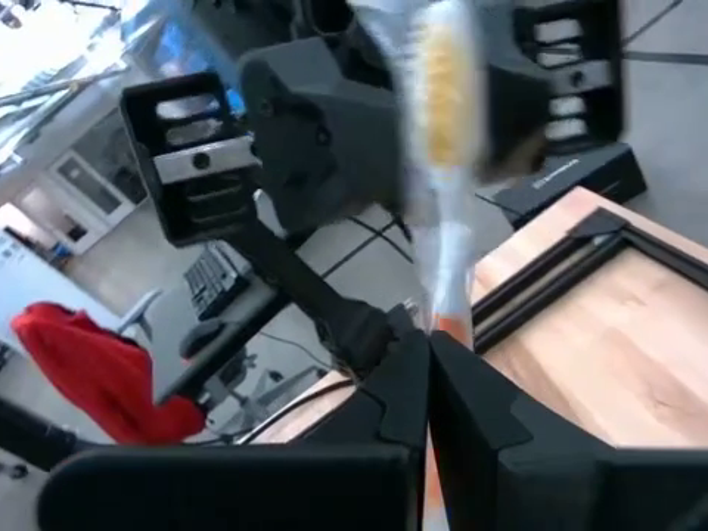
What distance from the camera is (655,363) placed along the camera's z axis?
47.9 centimetres

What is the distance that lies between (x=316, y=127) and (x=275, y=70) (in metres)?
0.020

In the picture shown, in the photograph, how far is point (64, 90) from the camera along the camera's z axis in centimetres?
468.3

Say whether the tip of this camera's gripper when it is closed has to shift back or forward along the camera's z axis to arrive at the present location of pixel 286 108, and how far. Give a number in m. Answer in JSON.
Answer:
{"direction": "forward", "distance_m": 0.040}

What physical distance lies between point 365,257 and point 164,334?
1.599 meters

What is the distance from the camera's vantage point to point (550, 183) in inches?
76.90

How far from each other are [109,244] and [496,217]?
12.966 ft

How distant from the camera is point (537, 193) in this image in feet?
6.449

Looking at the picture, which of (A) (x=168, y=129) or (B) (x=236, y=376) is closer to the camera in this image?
(A) (x=168, y=129)

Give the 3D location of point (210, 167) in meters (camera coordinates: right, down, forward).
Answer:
(-0.050, -0.034, 0.169)

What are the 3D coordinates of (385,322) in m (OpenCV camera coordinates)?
(0.042, 0.074, 0.627)

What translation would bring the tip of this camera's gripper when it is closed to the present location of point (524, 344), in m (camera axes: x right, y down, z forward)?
(0.204, 0.083, 0.498)

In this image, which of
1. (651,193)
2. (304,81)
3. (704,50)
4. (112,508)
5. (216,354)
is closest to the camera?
(112,508)

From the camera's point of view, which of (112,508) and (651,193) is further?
(651,193)

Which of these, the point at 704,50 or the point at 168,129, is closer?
the point at 168,129

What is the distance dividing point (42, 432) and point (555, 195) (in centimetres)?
182.3

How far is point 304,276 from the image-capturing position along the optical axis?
0.578m

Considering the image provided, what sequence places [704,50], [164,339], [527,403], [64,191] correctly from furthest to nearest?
[64,191] → [704,50] → [164,339] → [527,403]

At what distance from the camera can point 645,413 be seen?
0.451 meters

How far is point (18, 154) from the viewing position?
4.646 metres

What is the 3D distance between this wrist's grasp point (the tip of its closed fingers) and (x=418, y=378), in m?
0.030

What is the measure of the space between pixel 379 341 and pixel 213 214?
1.504ft

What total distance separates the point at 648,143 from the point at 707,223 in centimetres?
64.2

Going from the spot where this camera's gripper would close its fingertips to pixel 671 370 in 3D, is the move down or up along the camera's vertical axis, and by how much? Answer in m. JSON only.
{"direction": "down", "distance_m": 0.088}

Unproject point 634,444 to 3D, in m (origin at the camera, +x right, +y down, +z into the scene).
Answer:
(0.268, 0.171, 0.438)

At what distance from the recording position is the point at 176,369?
1.076 meters

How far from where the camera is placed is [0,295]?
12.483 feet
